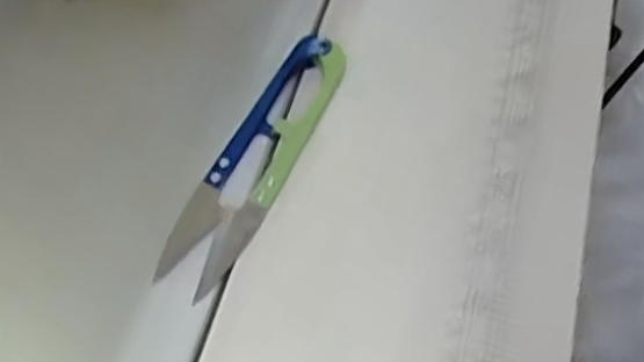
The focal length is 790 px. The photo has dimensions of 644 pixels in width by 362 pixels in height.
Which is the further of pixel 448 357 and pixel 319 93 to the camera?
pixel 319 93

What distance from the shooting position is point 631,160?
524 mm

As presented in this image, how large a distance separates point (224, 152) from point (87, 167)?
0.063m

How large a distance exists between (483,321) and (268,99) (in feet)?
0.398

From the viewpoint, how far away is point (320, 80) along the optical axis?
32.3 centimetres

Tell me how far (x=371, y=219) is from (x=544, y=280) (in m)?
0.161

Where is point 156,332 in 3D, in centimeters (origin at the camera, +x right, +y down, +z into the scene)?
(-5.6, 5.1, 26.6)

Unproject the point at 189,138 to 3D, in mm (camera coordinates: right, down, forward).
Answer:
(-56, -18, 334)

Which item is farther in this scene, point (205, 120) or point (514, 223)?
point (205, 120)

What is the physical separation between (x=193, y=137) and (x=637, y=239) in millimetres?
290

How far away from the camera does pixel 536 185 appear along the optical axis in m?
0.298

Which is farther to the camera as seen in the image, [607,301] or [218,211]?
[607,301]

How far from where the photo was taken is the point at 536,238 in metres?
0.288

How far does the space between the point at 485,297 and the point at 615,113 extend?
11.36 inches

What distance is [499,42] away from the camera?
34.4 centimetres

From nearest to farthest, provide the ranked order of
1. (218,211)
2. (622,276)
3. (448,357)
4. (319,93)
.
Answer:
(448,357) < (218,211) < (319,93) < (622,276)

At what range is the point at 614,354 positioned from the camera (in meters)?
0.487

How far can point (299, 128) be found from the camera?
1.007ft

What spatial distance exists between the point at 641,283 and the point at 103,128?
315 millimetres

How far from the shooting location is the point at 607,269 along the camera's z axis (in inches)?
19.12

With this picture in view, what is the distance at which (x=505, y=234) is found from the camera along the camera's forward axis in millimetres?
291

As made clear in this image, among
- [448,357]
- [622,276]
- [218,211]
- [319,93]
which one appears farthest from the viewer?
[622,276]

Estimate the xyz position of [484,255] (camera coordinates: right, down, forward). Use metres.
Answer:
(0.059, 0.027, 0.287)
